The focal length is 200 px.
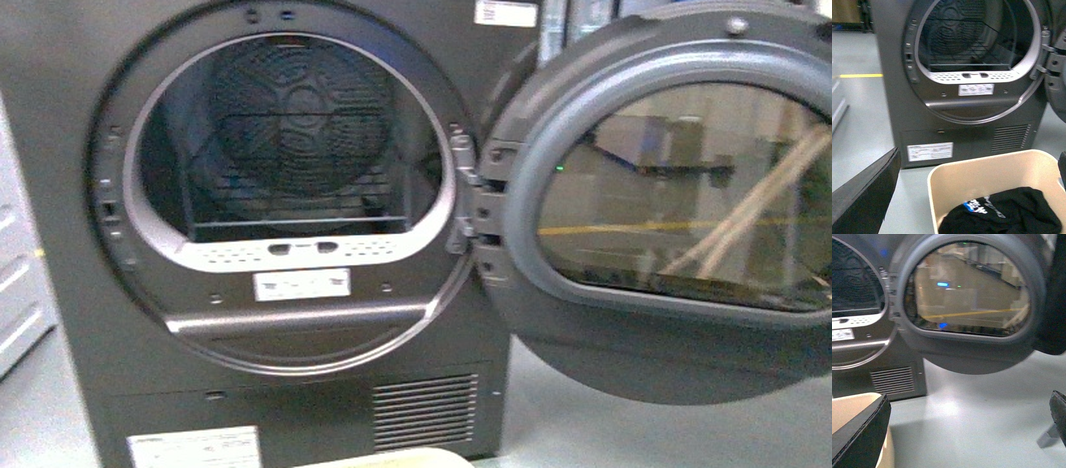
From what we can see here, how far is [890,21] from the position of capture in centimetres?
50.7

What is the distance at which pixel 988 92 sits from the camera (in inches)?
26.61

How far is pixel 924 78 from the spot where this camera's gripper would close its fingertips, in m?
0.535

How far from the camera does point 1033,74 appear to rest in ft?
2.122

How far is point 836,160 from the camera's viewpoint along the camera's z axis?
2.667 feet

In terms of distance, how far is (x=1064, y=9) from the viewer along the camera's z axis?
0.543 metres

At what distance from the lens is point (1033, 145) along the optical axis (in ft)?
2.967

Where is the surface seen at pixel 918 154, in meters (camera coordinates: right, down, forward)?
(-0.116, 0.143, 0.752)

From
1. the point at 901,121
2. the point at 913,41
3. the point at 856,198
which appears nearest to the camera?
the point at 856,198

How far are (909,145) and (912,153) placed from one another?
0.134 ft

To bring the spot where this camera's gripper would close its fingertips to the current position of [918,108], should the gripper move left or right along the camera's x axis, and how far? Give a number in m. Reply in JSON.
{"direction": "left", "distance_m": 0.116}

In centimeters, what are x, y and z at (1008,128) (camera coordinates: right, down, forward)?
(23.7, 4.7, 75.8)

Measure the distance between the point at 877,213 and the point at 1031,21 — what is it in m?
0.714

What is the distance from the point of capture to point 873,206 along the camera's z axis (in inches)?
3.06

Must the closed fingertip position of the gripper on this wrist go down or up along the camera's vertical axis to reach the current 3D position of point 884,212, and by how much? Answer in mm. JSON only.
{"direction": "down", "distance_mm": 23}

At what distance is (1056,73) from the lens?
23.70 inches

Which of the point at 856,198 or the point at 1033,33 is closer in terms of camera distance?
the point at 856,198

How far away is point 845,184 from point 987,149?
0.762 metres

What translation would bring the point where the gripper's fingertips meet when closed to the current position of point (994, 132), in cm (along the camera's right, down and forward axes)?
(16.5, 4.1, 65.6)

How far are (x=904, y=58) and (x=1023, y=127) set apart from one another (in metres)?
0.515

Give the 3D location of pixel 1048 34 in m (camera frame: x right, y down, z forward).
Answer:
(0.304, -0.252, 0.576)

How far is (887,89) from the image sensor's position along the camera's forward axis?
59.9 cm

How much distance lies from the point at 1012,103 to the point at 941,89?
27.0cm

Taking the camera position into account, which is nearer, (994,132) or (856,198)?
(856,198)

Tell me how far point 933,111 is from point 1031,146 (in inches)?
18.58

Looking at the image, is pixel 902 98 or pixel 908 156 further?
pixel 908 156

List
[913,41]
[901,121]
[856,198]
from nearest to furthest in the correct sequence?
[856,198] < [913,41] < [901,121]
